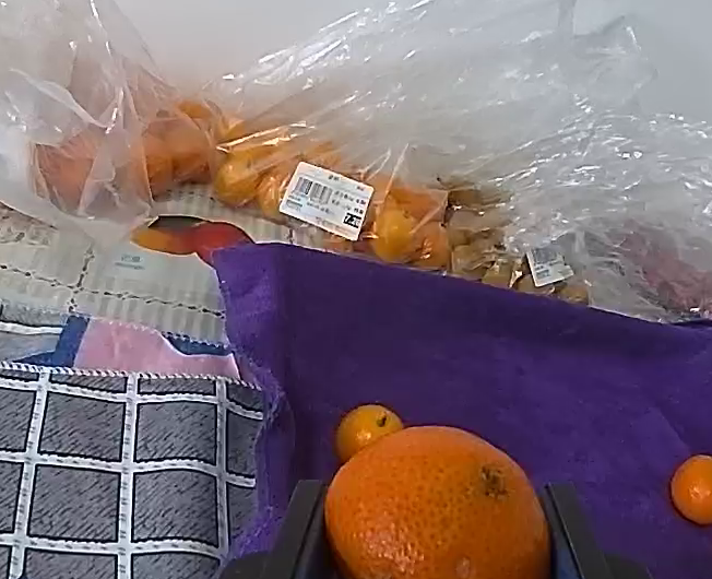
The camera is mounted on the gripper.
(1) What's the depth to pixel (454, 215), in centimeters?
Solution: 46.7 cm
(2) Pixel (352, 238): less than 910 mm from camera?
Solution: Yes
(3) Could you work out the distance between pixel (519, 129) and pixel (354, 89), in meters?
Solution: 0.122 m
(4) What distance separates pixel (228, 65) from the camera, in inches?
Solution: 18.4 in
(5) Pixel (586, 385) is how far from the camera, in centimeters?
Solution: 39.9 cm
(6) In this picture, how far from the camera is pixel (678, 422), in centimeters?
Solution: 39.4 cm
